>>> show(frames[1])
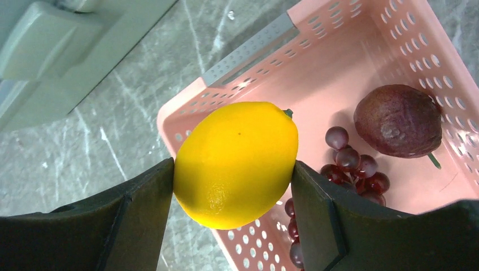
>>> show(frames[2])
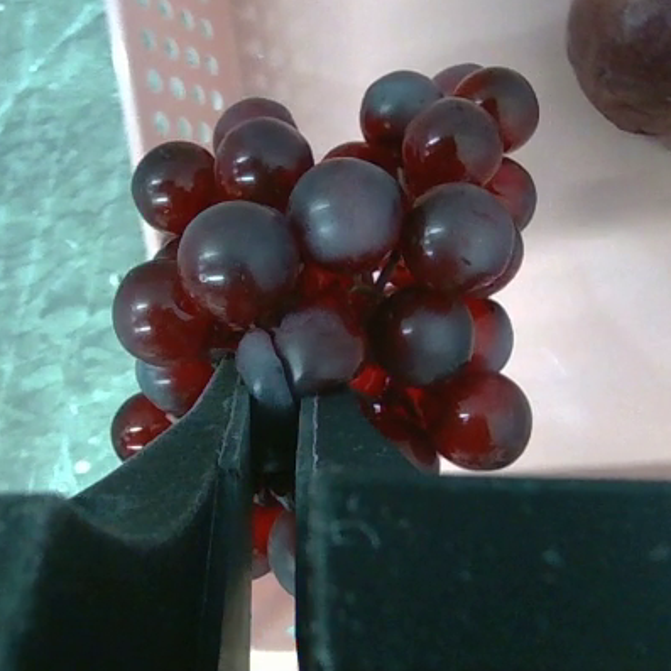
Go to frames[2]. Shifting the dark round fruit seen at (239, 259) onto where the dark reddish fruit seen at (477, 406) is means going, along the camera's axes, 4.1 cm right, 2.6 cm down and 0.9 cm forward.
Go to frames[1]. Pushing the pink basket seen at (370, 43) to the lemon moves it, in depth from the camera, closer
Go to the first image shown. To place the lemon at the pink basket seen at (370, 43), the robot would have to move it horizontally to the right in the image.
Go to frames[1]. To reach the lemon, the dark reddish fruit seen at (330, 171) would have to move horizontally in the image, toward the left.
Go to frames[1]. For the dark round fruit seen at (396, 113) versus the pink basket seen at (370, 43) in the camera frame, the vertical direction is down.
